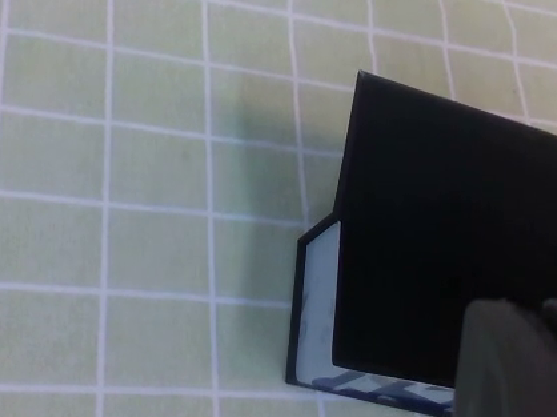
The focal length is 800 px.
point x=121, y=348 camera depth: 0.331 m
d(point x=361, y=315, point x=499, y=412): 0.238 m
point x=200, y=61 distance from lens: 0.405 m
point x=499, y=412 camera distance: 0.090 m
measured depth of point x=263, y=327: 0.361 m
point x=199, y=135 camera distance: 0.387 m
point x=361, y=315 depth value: 0.327 m
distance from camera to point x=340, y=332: 0.322 m
